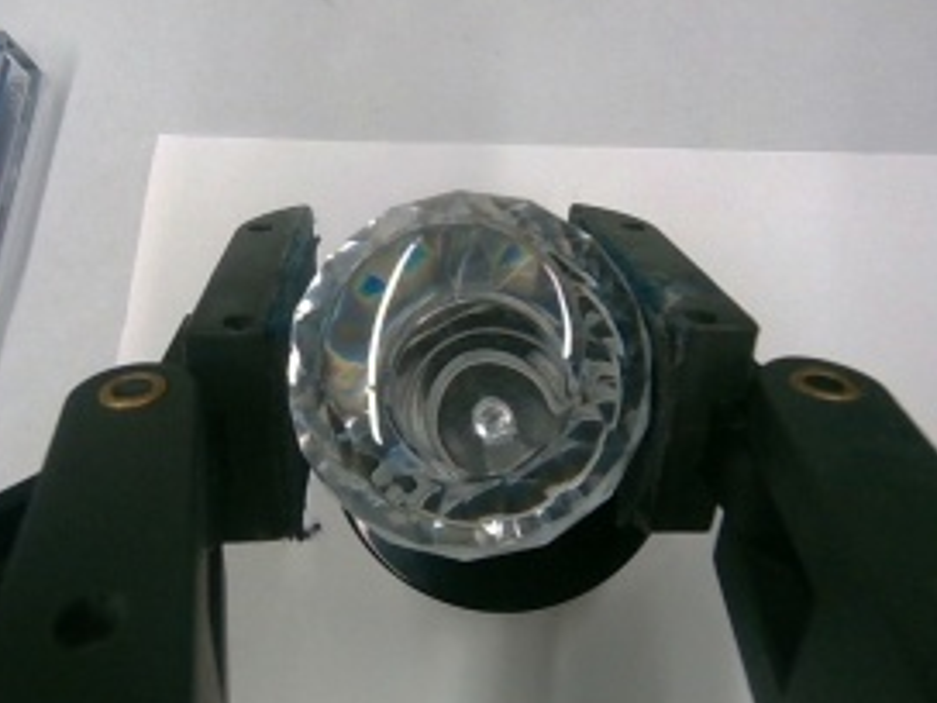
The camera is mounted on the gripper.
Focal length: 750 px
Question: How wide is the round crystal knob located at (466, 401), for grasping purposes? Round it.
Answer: approx. 4 cm

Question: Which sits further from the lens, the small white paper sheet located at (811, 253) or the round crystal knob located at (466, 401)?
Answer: the small white paper sheet

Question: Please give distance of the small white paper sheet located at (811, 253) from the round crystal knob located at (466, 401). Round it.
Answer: approx. 8 cm

